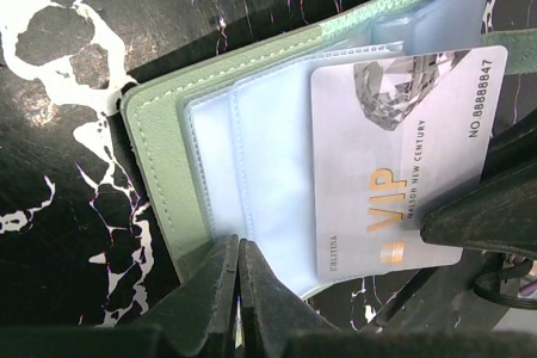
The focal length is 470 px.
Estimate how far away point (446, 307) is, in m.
0.306
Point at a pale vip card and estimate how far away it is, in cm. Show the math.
Location: (401, 123)
Edge pixels: (314, 167), (483, 161)
Span in the image = √((483 - 314)² + (167 - 161)²) = 169 px
Actual span ≈ 5.1 cm
Depth = focal length · actual span / span in the image = 470 · 5.1 / 169 = 14.2 cm
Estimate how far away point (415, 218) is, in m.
0.153
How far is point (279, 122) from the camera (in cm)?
13.2
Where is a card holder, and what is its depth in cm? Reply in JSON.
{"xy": [213, 123], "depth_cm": 12.5}
